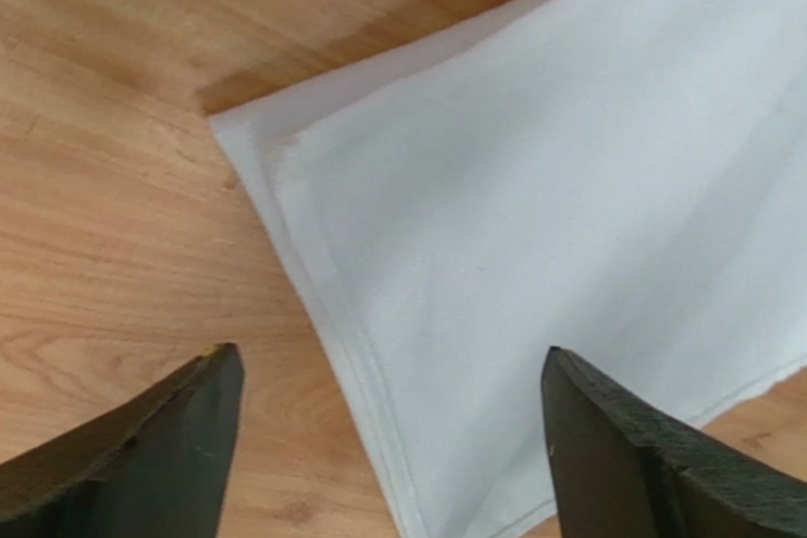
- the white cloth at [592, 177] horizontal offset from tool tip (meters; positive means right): +0.065
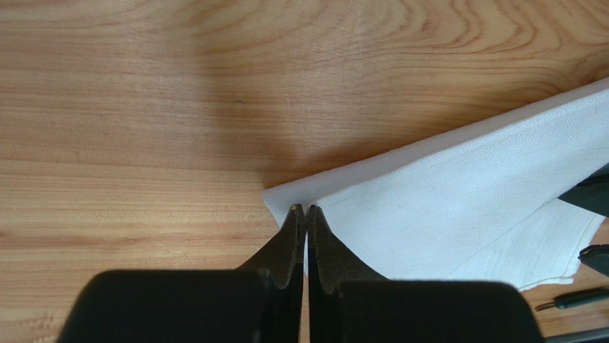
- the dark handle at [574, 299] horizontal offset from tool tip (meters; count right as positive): +0.319
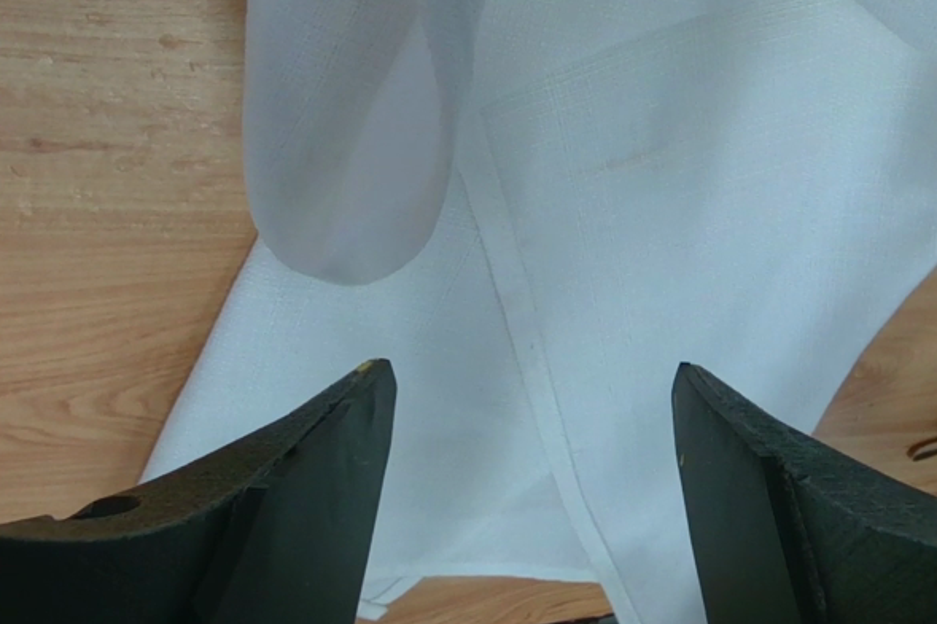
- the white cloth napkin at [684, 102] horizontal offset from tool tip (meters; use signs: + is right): +0.041
